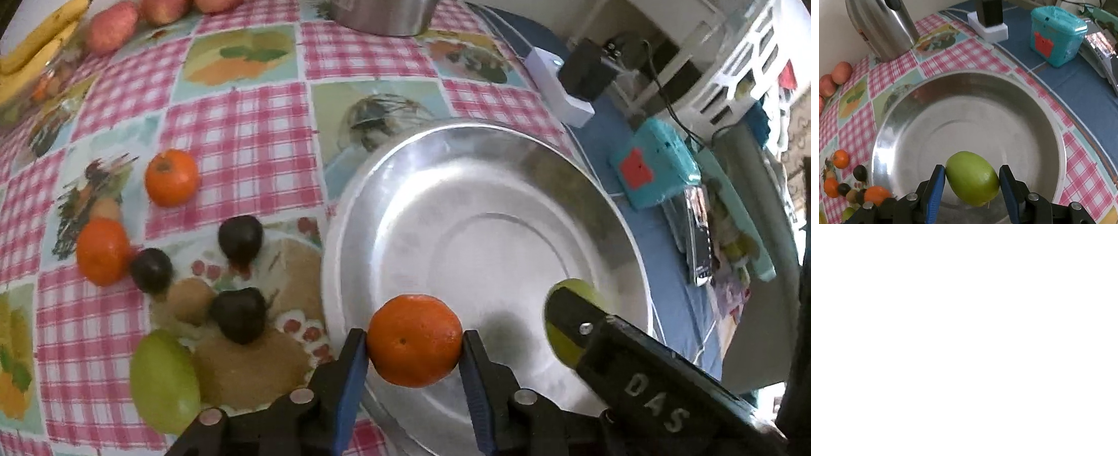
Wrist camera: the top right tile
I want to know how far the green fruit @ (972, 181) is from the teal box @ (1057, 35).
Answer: 21.5 centimetres
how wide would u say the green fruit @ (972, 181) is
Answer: 5.1 centimetres
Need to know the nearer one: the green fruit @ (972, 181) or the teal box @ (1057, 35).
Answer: the green fruit
